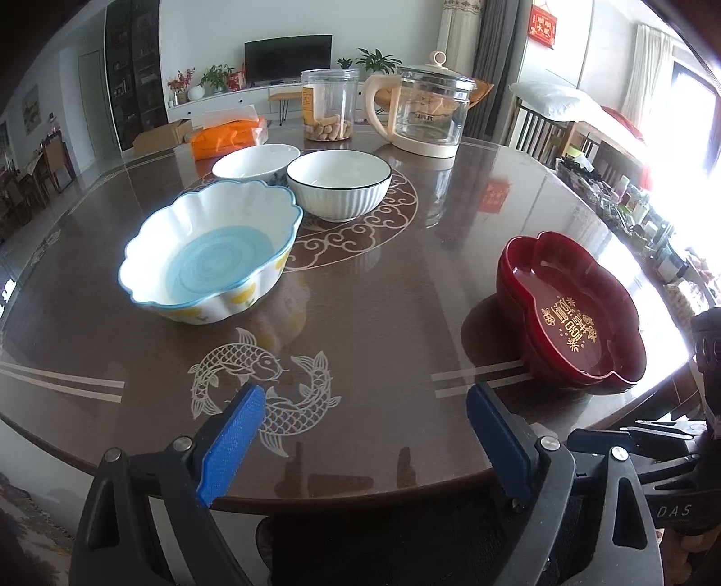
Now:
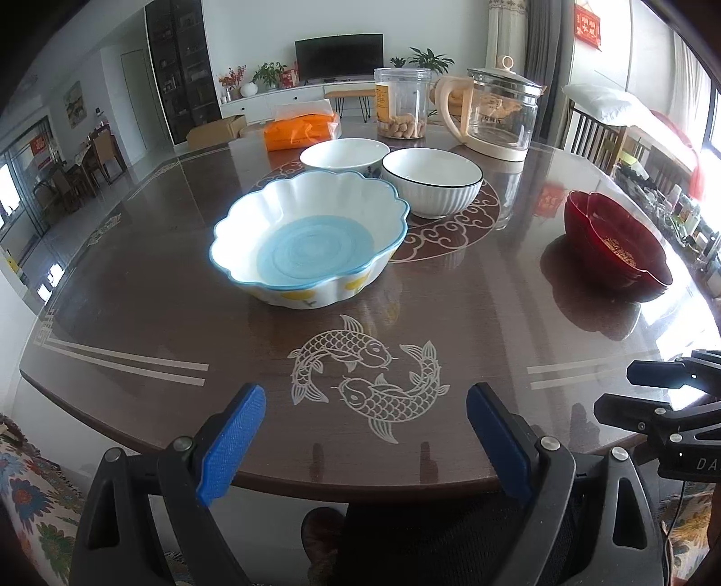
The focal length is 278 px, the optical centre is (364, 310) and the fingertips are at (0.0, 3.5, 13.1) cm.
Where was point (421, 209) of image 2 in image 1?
[323, 213]
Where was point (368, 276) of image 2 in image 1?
[257, 289]
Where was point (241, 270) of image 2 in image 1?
[150, 288]
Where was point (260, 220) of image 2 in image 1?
[170, 235]
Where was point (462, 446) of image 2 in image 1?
[353, 460]
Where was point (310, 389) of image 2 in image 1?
[207, 403]
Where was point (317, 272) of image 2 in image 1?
[217, 286]
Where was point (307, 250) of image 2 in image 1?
[211, 264]
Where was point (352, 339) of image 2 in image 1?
[246, 352]
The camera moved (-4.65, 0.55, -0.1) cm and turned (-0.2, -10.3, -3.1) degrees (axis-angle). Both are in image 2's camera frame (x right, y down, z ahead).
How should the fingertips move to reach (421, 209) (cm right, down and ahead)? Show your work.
In image 1: (323, 213)
Lens distortion: too large to triangulate
Estimated depth ≈ 27.1 cm
Right of the camera ≈ 5.9 cm
Down from the camera ≈ -10.5 cm
Offset = (right, down, depth) - fingertips = (5.9, -10.5, 27.1) - (0.0, 3.5, 13.1) = (5.9, -14.0, 14.0) cm
Would closing now pinch that exact spot? no
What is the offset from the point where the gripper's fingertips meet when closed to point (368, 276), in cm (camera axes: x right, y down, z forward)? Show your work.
In image 1: (257, 289)
Lens distortion: too large to triangulate
Estimated depth ≈ 20.6 cm
Right of the camera = (x - centre x) × depth / focal length = (368 - 364) × 20.6 / 278 = 0.3 cm
Down from the camera = (y - centre y) × depth / focal length = (276 - 310) × 20.6 / 278 = -2.5 cm
Offset = (right, down, depth) - fingertips = (0.3, -2.5, 20.6) - (0.0, 3.5, 13.1) = (0.3, -6.0, 7.5) cm
Would closing now pinch that exact spot? no
